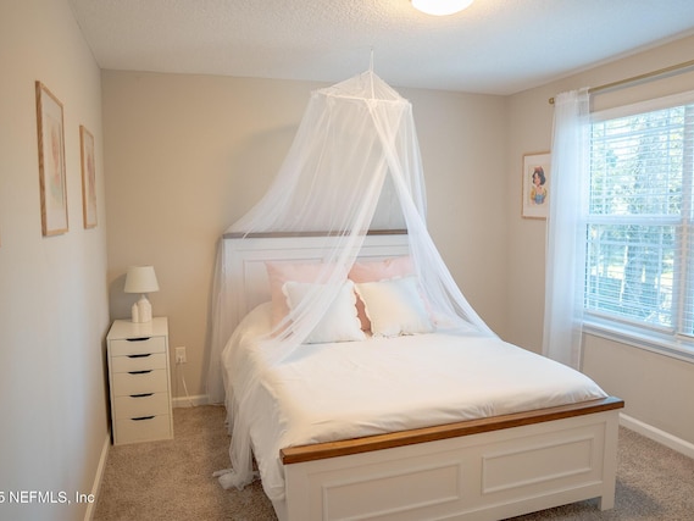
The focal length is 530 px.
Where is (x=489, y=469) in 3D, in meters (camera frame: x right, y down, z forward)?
(0.65, 0.96, 2.42)

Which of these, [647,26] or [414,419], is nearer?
[414,419]

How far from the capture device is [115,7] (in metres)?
2.64

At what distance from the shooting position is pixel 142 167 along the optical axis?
12.6 feet

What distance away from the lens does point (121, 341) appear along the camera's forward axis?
3317 millimetres

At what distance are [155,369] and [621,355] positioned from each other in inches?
122

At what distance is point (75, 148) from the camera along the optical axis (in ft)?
8.57

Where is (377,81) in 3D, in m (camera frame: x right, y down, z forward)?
(0.18, -1.08, 3.18)

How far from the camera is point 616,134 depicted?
355 cm

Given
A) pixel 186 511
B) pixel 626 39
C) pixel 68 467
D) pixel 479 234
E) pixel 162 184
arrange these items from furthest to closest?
1. pixel 479 234
2. pixel 162 184
3. pixel 626 39
4. pixel 186 511
5. pixel 68 467

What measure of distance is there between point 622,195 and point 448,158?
149 centimetres

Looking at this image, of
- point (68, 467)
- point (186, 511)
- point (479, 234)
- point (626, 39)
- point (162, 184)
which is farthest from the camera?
point (479, 234)

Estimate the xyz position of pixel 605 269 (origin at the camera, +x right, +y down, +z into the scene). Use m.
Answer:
(1.82, 0.06, 3.72)

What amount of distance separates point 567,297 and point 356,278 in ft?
5.09

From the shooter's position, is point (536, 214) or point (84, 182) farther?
point (536, 214)

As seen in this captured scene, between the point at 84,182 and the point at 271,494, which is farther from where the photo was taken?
the point at 84,182

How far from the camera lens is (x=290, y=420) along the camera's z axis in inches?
89.6

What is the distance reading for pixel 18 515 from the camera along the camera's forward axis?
56.6 inches

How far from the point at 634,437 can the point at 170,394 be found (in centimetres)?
302

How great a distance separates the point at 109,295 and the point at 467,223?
2.97 m

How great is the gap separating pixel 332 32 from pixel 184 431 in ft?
8.89

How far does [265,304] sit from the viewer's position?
12.7ft

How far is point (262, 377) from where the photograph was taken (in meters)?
2.77
